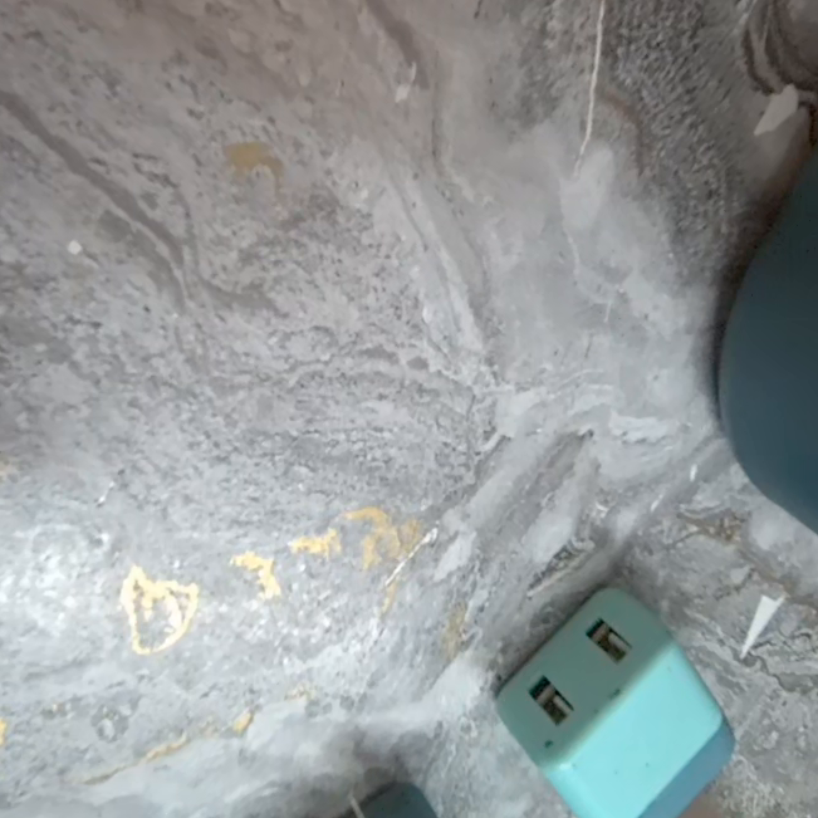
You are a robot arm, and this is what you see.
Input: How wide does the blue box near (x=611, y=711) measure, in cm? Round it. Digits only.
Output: 4
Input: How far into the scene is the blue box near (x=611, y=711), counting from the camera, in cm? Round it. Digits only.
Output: 18
